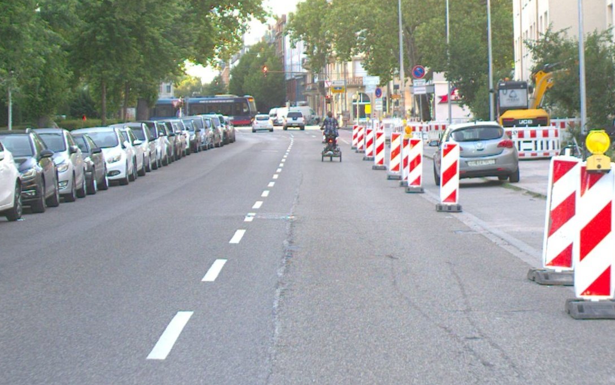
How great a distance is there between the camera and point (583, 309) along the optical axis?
604 inches

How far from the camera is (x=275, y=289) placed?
1764 cm

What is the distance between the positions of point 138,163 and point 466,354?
3537 cm

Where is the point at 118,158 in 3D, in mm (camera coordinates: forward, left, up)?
(44614, 4358, 780)

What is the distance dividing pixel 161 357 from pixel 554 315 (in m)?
4.01

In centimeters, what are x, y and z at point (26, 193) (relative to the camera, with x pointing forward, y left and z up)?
(2975, 431, -1)

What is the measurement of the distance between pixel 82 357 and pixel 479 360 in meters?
2.60

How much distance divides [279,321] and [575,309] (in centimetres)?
259

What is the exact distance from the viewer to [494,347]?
522 inches

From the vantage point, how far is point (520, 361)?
1251 cm

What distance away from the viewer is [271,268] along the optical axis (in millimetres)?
20527

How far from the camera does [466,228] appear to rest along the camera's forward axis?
28.0m

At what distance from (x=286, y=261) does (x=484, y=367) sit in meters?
9.34

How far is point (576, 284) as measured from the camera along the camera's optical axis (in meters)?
18.1

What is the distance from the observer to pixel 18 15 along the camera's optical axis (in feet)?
155

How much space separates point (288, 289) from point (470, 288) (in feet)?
5.74

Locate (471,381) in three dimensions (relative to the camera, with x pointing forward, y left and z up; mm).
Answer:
(11640, -988, -1124)

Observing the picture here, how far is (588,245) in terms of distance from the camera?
18.2 m
